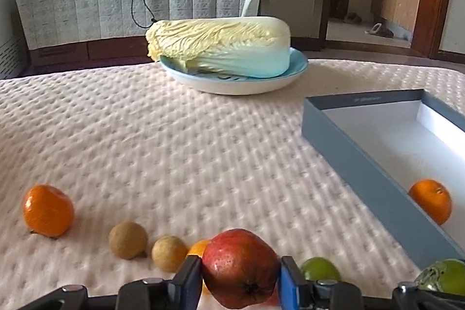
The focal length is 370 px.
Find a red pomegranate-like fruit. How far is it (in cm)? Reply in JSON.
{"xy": [240, 273], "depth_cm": 14.0}
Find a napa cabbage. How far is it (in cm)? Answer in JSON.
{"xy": [221, 44], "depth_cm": 44.6}
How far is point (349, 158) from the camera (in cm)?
29.6
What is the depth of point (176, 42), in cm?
45.5
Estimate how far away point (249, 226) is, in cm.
26.6
